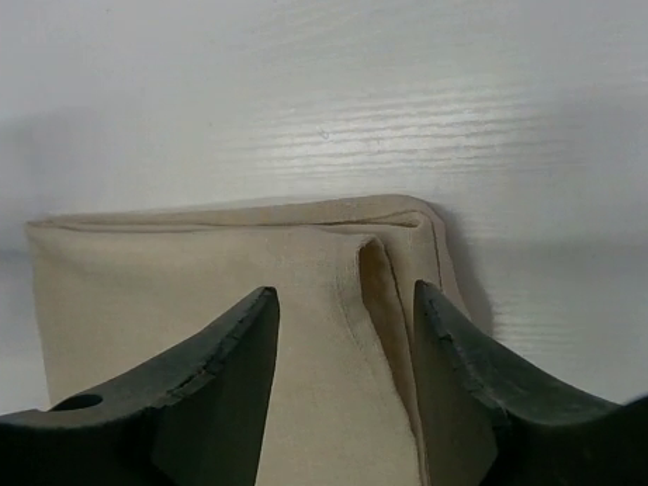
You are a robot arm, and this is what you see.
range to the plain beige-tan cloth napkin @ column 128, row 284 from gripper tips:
20 centimetres.
